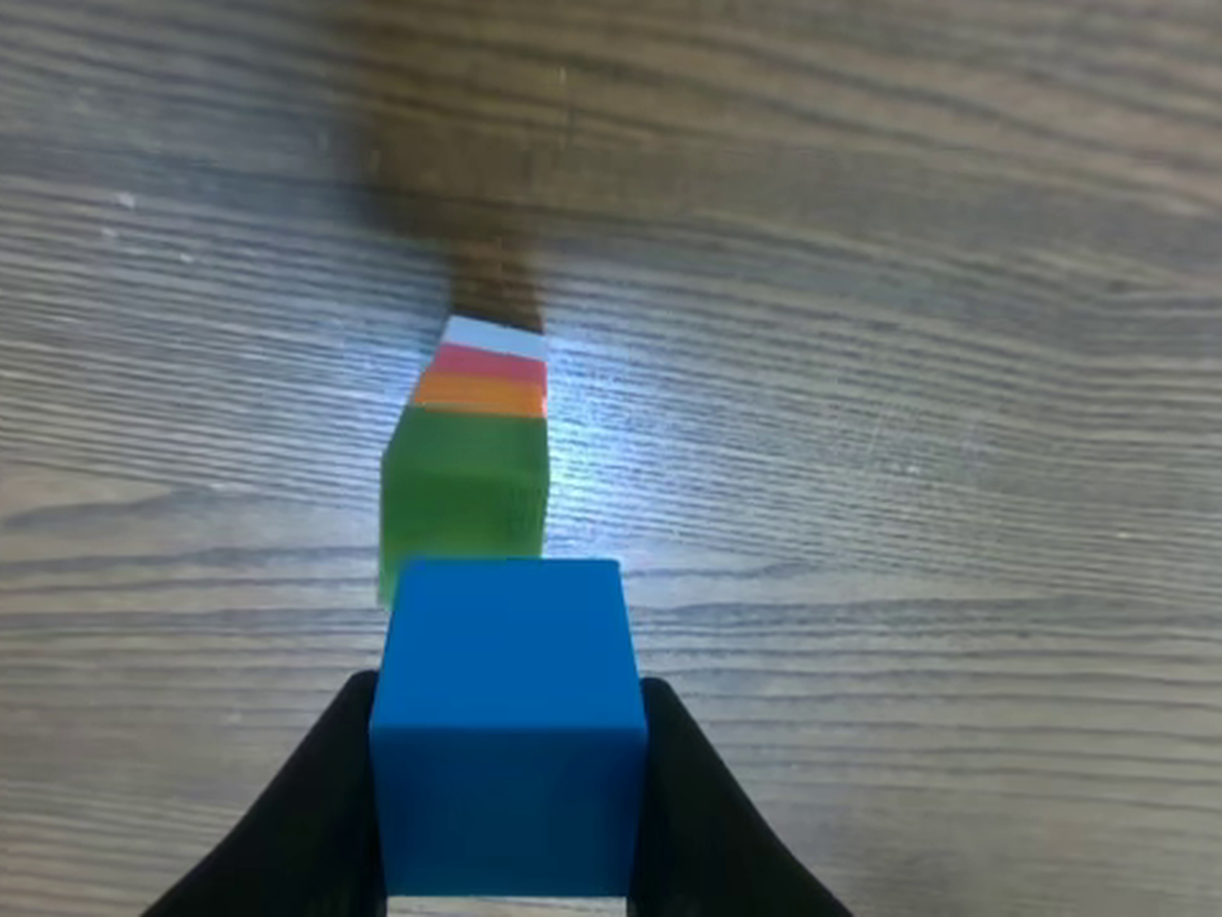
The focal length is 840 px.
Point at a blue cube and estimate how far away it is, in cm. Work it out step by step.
Location: (510, 727)
Edges: (370, 728), (645, 728)
Span in pixels = 645 - 370 = 275 px
Physical span ~ 2.7 cm
Distance = focal length * physical span / span in pixels = 840 * 2.7 / 275 = 8.2 cm
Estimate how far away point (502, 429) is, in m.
0.148
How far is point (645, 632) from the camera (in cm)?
25.7
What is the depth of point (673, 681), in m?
0.263
